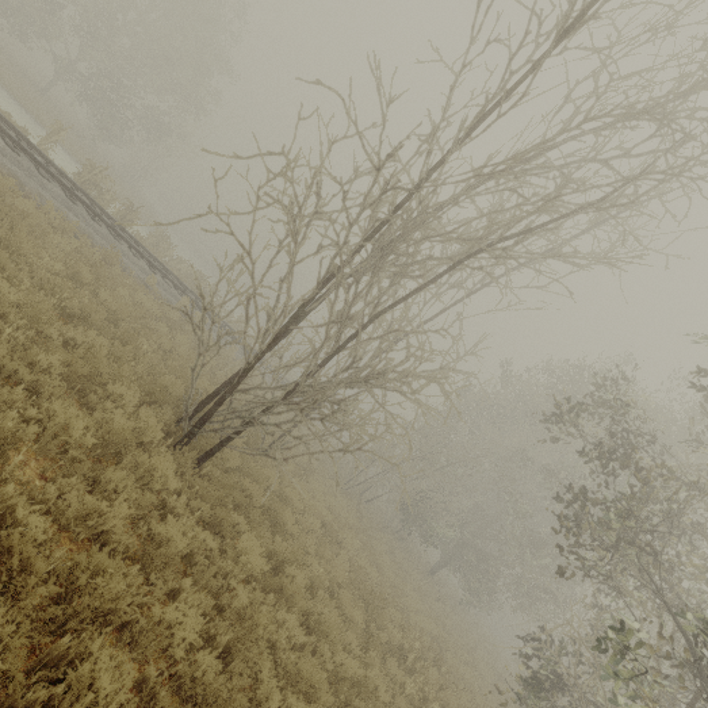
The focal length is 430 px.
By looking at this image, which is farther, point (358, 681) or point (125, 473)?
point (358, 681)

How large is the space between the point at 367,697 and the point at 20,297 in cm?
859

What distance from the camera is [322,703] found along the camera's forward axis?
19.3ft

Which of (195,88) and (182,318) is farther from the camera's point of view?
(195,88)

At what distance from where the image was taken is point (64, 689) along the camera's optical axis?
308 cm

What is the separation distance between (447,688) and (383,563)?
5.75 meters

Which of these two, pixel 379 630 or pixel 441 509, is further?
pixel 441 509

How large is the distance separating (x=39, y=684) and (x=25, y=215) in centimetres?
931

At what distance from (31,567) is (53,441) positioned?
84.9 inches

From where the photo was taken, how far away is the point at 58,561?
11.2 feet

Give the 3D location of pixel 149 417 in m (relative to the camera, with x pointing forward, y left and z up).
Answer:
(7.40, 3.61, -1.14)

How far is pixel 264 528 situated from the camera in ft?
27.3

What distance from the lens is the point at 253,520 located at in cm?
847

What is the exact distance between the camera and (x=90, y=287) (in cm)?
990

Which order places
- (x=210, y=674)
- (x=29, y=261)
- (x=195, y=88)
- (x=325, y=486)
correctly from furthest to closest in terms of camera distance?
(x=195, y=88) > (x=325, y=486) > (x=29, y=261) > (x=210, y=674)

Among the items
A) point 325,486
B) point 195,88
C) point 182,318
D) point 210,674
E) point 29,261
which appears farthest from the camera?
point 195,88

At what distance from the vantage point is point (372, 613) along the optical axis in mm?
10384

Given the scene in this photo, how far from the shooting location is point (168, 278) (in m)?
18.0

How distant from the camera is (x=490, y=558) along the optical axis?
87.8 feet

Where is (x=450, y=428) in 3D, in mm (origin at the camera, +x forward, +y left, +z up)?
(22197, -4853, -3875)

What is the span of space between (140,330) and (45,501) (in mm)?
8576
